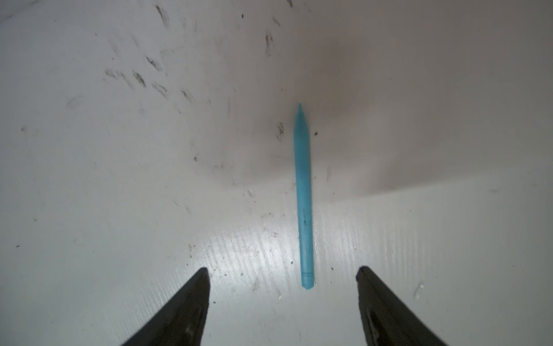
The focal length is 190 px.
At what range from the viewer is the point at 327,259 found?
5.35 inches

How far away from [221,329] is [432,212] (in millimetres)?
176

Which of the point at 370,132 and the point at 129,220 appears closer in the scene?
the point at 370,132

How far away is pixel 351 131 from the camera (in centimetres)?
11.6

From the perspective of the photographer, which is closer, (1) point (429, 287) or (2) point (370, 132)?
(2) point (370, 132)

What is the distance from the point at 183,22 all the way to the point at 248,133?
66 millimetres

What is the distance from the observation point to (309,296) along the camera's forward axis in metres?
0.14

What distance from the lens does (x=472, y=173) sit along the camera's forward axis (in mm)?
116

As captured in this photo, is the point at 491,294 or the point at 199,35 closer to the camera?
the point at 199,35

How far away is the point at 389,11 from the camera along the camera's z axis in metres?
0.10

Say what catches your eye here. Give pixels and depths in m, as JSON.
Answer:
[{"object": "stylus", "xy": [303, 194], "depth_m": 0.125}]

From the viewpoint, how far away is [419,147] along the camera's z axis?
0.378 feet

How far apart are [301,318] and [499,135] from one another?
0.17 metres

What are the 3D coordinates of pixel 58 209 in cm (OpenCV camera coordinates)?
(-16.0, 2.6, 14.0)

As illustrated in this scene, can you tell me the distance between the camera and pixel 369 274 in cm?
8.9

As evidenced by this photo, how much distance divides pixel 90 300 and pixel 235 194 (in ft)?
0.50

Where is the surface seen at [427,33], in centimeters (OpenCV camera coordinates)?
(7.9, -6.8, 10.2)

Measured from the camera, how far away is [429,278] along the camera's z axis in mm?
134
